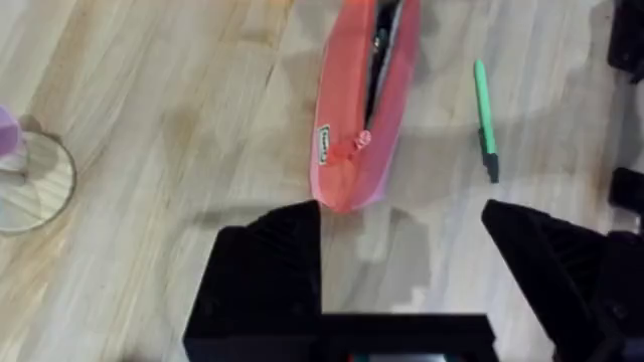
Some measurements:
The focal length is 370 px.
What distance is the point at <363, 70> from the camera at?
about 32.5cm

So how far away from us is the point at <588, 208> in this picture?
about 41.0cm

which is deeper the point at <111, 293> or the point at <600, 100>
the point at <600, 100>

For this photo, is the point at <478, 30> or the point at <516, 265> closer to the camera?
the point at <516, 265>

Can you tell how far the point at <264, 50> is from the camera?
about 41.3cm

